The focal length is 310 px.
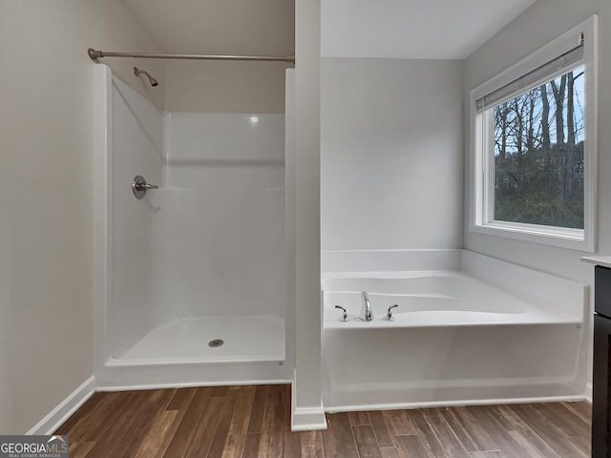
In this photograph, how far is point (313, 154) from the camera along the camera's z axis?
145 centimetres

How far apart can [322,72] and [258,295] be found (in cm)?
194

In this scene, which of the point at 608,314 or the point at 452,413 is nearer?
the point at 608,314

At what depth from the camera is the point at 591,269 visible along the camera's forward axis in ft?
5.30

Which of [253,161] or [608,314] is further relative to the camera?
[253,161]

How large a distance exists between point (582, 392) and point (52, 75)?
3036 mm

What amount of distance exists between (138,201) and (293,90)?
129 cm

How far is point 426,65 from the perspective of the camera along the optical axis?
2666 mm

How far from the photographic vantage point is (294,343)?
5.82 ft

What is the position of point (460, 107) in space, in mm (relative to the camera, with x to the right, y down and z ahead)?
(1342, -1053, 2715)

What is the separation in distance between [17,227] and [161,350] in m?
1.15

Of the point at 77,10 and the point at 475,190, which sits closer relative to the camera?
the point at 77,10

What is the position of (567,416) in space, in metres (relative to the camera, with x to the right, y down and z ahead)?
(1.26, 0.90, 1.51)

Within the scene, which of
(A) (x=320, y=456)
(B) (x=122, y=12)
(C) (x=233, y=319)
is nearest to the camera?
(A) (x=320, y=456)

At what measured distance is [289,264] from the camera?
1776mm

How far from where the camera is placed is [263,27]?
2.14 metres

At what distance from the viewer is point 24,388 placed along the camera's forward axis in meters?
1.26

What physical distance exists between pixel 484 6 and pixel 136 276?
287cm

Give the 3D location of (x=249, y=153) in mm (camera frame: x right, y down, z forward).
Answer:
(-457, -621, 2568)

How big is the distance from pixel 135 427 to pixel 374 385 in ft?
3.71

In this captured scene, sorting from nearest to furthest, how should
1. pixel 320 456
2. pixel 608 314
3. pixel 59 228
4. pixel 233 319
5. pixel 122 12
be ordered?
pixel 608 314 → pixel 320 456 → pixel 59 228 → pixel 122 12 → pixel 233 319

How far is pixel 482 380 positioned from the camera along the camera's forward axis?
5.24ft

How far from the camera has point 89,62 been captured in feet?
5.51
